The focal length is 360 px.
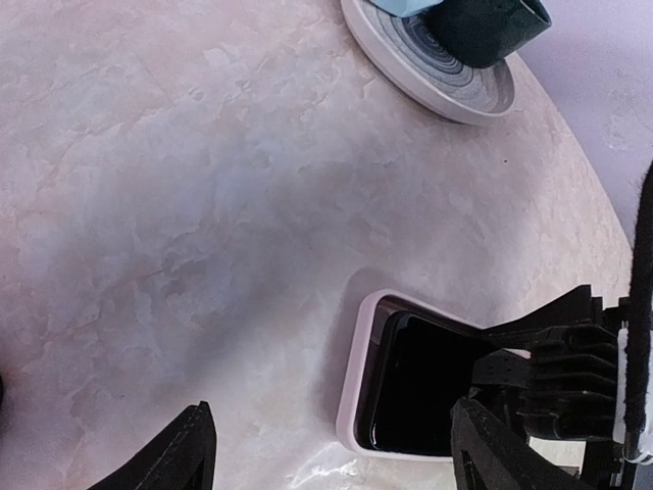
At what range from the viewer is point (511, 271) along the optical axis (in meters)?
0.248

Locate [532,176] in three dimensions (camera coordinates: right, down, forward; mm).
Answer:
(195, -66, 302)

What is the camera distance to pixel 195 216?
0.156 meters

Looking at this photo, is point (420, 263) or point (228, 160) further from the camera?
point (420, 263)

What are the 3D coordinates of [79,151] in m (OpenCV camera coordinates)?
(-0.116, -0.044, 0.137)

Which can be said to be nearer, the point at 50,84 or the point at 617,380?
the point at 617,380

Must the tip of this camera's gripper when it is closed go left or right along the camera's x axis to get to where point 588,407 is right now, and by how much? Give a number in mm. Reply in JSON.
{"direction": "right", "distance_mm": 70}

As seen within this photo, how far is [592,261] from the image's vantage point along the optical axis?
329 millimetres

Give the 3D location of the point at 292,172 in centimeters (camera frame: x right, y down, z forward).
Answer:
(-1.8, -3.8, 18.5)

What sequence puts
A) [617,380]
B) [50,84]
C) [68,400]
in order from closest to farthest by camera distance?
[617,380]
[68,400]
[50,84]

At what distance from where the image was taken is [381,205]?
0.206 meters

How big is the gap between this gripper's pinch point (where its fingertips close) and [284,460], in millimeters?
71

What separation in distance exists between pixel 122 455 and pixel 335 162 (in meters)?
0.181

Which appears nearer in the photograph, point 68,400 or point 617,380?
point 617,380

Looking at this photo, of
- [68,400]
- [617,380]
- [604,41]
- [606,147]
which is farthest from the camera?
[606,147]

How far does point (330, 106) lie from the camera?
209mm

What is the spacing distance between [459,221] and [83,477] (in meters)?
0.257

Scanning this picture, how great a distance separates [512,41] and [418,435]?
0.986 ft

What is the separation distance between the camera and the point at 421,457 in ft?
0.527

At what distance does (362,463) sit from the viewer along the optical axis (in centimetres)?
15.9

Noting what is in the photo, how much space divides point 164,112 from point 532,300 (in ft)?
0.931

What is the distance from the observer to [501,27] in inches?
9.05

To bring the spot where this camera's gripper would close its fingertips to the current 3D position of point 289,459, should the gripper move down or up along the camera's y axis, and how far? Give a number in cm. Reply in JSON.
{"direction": "down", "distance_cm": 4.7}

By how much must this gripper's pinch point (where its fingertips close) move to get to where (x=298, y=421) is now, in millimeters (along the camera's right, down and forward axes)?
(-15, 30, 58)

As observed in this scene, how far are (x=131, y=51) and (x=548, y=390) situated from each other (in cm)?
23.8

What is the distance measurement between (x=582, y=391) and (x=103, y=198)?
19.0 cm

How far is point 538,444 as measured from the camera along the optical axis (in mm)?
221
